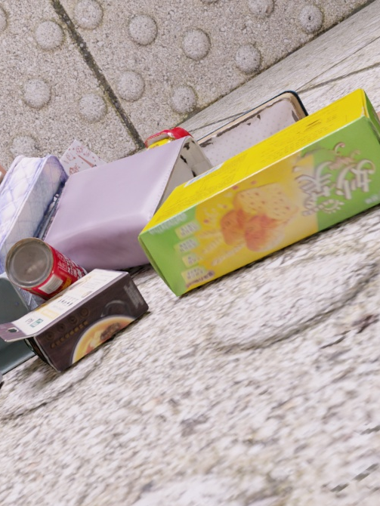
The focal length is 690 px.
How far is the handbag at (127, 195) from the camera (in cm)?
82.4
